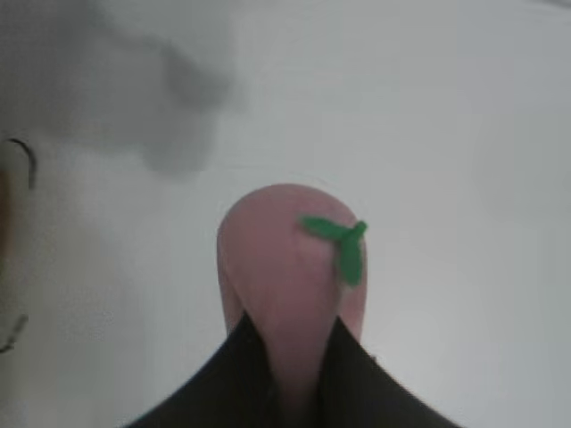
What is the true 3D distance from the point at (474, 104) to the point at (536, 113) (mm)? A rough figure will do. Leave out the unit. 58
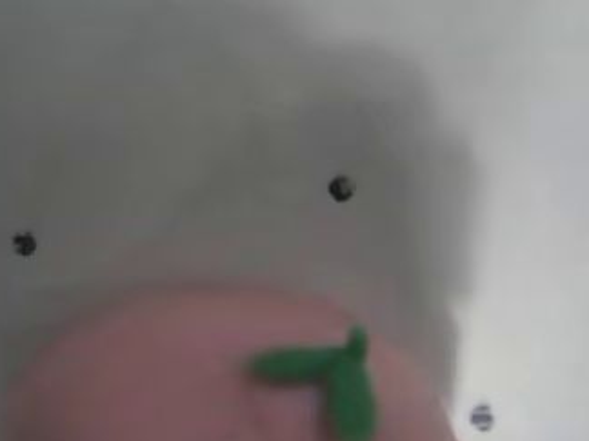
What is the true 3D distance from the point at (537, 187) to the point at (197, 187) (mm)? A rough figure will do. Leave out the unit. 51
